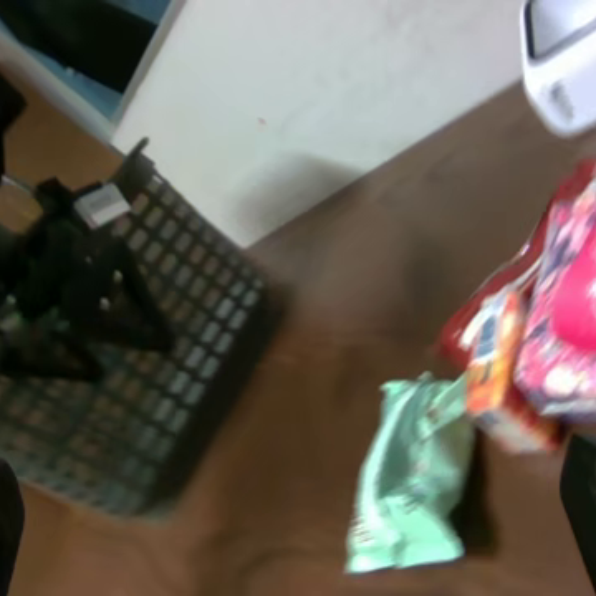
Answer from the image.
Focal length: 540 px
is the mint-green packet left of the jaws
[A] No
[B] Yes
[A] No
Along the approach vector, what's the offset from the TCP to the mint-green packet?
[A] 9.4 centimetres
[B] 15.9 centimetres
[C] 45.4 centimetres
[D] 26.9 centimetres
[B] 15.9 centimetres
